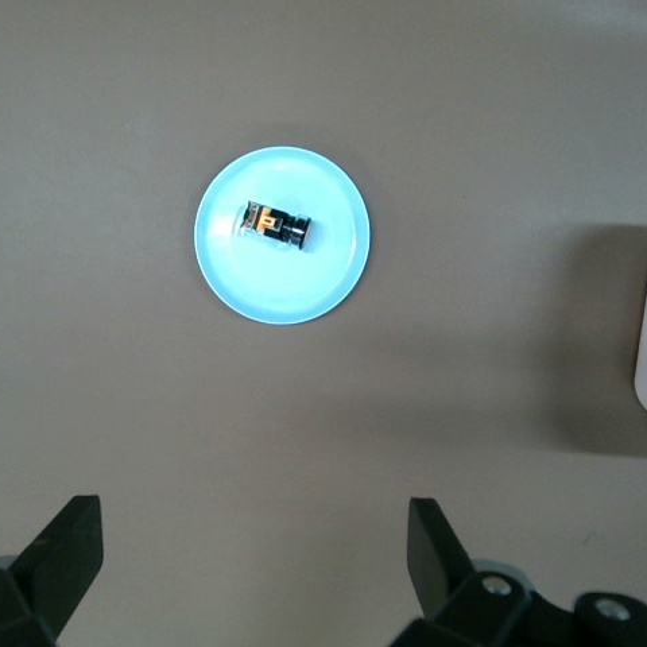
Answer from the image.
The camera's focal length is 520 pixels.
How far should I advance the hand so its fingertips are level with the round blue plate at (272, 282)? Tell me briefly.
The round blue plate at (272, 282): 41.4 cm.
